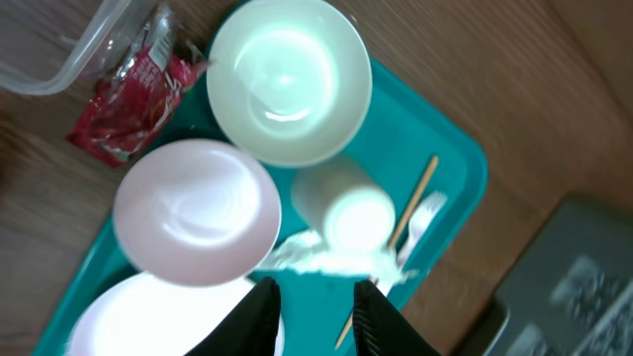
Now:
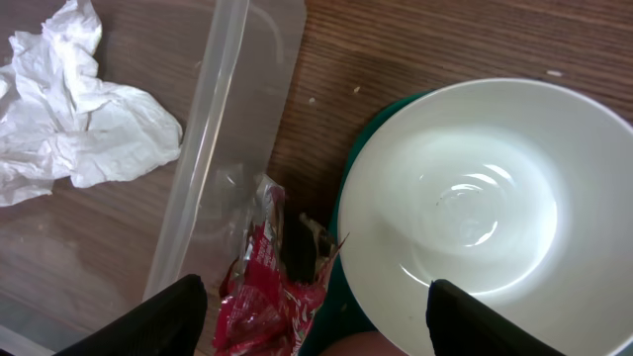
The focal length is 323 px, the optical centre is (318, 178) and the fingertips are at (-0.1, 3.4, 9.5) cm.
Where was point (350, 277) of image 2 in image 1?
[211, 89]
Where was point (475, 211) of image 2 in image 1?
[291, 83]
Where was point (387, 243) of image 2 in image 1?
[234, 87]
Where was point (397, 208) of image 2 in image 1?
[246, 66]
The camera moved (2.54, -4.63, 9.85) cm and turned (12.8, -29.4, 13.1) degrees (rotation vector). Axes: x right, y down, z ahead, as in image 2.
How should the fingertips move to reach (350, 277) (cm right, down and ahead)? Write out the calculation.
Same point in image 1: (211, 89)
Lens distortion: small
Without the rotation = (211, 89) rotated by (-12.8, 29.4, -13.1) degrees = (373, 172)
Disparity in y = 172 − 277 = -105 px
Pixels from centre = 172 − 178 = -6 px
Depth = (focal length × move down − pixels from centre × move ahead) ÷ disparity = (323 × (-4.63) − (-6) × 9.85) ÷ (-105) = (-1495.49 − (-59.1)) ÷ (-105) = -1436.39 ÷ (-105) = 13.7 cm
Right of the camera = (x − centre x) × depth ÷ focal length = (350 − 318) × 13.7 ÷ 323 = 1.4 cm
Down from the camera = (y − centre y) × depth ÷ focal length = (277 − 178) × 13.7 ÷ 323 = 4.2 cm
Offset = (right, down, depth) − fingertips = (1.4, 4.2, 13.7) − (-0.1, 3.4, 9.5) = (1.5, 0.8, 4.2) cm
Is that point where the fingertips would close? no
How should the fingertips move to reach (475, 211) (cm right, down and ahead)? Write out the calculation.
Same point in image 1: (291, 83)
Lens distortion: small
Without the rotation = (291, 83) rotated by (-12.8, 29.4, -13.1) degrees = (448, 143)
Disparity in y = 143 − 211 = -68 px
Pixels from centre = 143 − 178 = -35 px
Depth = (focal length × move down − pixels from centre × move ahead) ÷ disparity = (323 × (-4.63) − (-35) × 9.85) ÷ (-68) = (-1495.49 − (-344.75)) ÷ (-68) = -1150.74 ÷ (-68) = 16.9 cm
Right of the camera = (x − centre x) × depth ÷ focal length = (475 − 318) × 16.9 ÷ 323 = 8.2 cm
Down from the camera = (y − centre y) × depth ÷ focal length = (211 − 178) × 16.9 ÷ 323 = 1.7 cm
Offset = (right, down, depth) − fingertips = (8.2, 1.7, 16.9) − (-0.1, 3.4, 9.5) = (8.3, -1.7, 7.4) cm
Is that point where the fingertips would close? no
